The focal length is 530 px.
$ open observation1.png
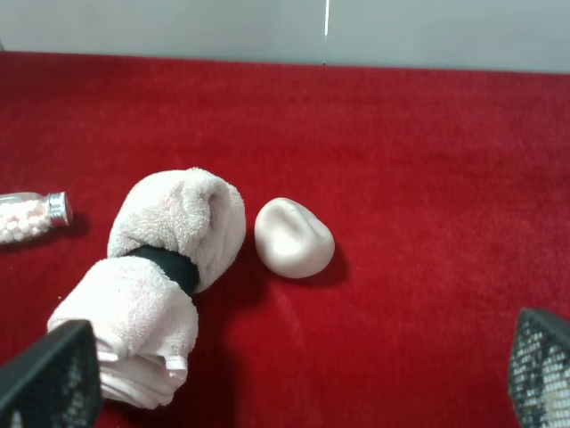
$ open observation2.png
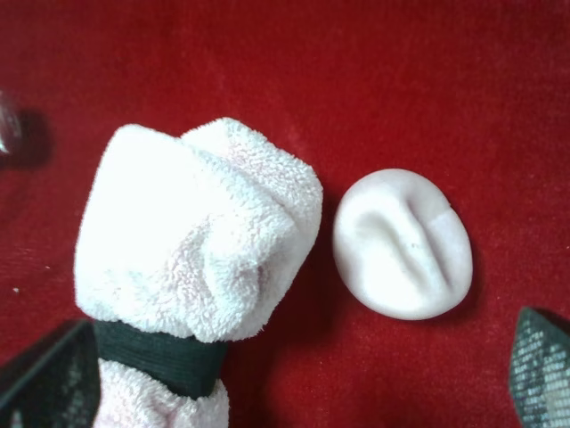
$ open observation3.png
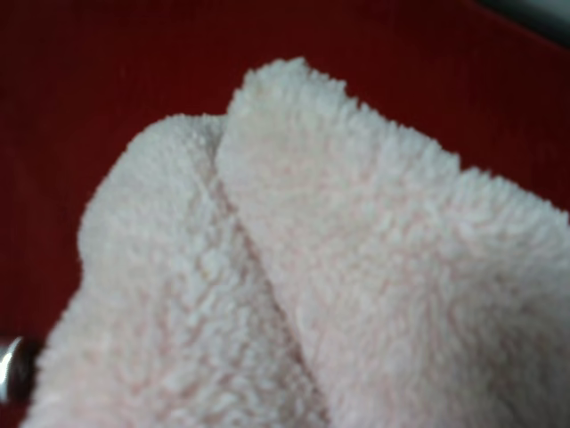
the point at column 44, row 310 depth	286 mm
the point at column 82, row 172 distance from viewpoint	286 mm
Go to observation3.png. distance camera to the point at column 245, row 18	290 mm
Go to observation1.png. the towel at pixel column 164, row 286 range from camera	352 mm
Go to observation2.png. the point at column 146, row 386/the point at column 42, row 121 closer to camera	the point at column 146, row 386
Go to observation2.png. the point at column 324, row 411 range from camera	275 mm
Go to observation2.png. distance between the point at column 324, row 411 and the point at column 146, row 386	109 mm
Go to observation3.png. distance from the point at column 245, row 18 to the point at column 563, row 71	177 mm
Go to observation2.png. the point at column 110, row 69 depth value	289 mm
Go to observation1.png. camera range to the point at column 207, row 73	649 mm
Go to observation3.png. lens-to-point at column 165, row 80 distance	288 mm
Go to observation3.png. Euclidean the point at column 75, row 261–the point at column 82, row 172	47 mm
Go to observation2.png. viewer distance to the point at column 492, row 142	282 mm
